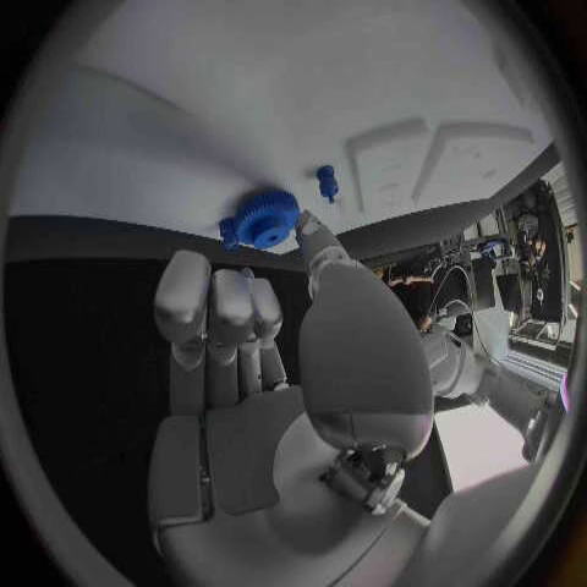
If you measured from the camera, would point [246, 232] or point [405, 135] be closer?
point [405, 135]
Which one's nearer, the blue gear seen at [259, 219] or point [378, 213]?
the blue gear seen at [259, 219]
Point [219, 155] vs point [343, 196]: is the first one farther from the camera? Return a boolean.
false
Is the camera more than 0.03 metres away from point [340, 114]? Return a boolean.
true
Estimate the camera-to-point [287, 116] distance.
0.064 metres
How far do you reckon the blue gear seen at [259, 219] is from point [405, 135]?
0.118 metres
